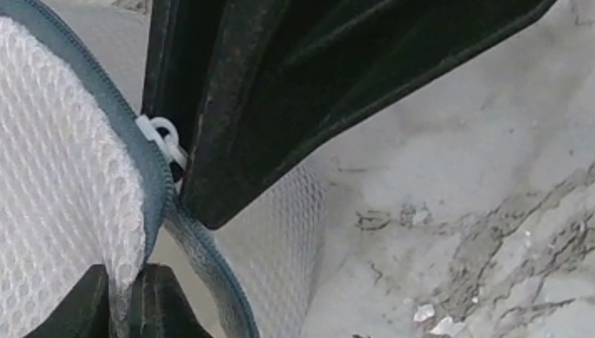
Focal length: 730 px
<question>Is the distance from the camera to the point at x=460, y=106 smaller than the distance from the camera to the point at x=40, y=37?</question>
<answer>No.</answer>
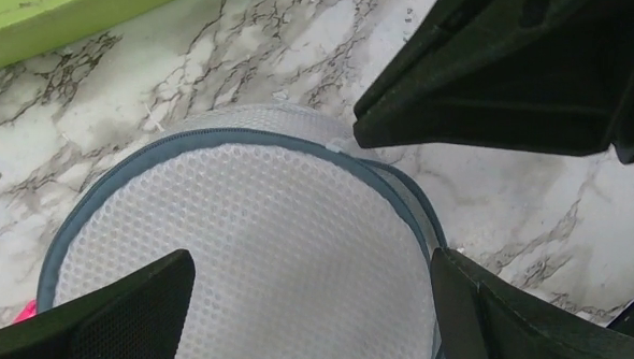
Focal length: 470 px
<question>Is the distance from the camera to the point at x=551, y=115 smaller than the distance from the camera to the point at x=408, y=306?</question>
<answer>Yes.</answer>
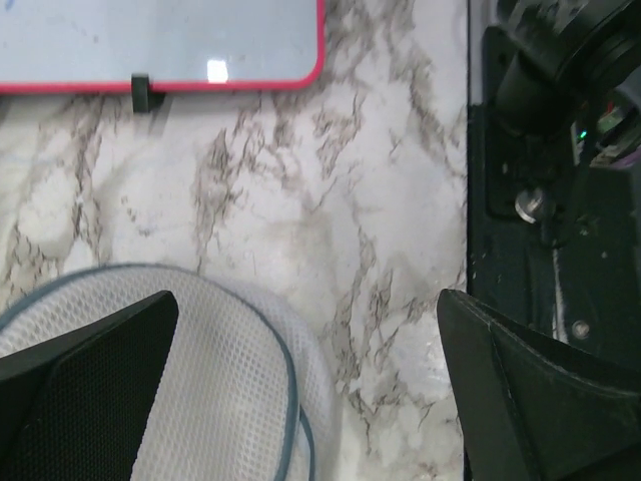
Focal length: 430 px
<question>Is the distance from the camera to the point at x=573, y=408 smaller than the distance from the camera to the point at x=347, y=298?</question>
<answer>Yes.</answer>
